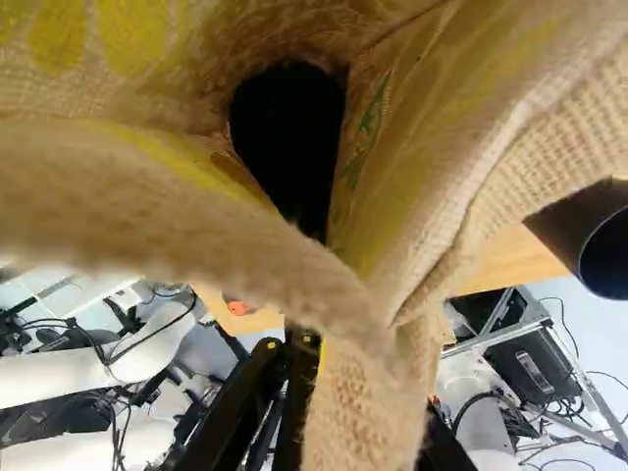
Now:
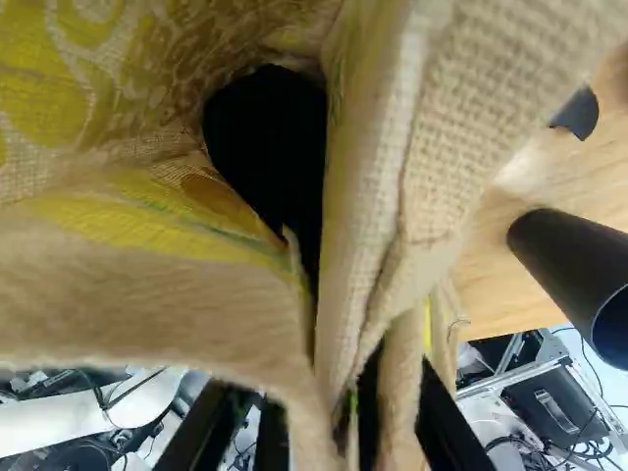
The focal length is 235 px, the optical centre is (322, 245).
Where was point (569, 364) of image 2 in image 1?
[550, 326]
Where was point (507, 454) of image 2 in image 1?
[487, 408]
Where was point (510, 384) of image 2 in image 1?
[493, 344]
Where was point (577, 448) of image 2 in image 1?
[550, 407]
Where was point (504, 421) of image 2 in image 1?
[485, 378]
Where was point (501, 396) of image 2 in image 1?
[484, 356]
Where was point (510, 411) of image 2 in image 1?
[491, 369]
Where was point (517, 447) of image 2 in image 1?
[496, 403]
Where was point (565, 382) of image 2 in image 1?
[545, 343]
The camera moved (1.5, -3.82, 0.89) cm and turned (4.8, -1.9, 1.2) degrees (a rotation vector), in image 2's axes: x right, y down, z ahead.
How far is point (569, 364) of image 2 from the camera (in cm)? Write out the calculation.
In image 1: (550, 326)
Lens distortion: too large to triangulate
Depth by eye ~ 49.1 cm
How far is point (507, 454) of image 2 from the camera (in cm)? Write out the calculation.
In image 1: (487, 408)
Lens distortion: too large to triangulate
Depth by eye ~ 53.1 cm
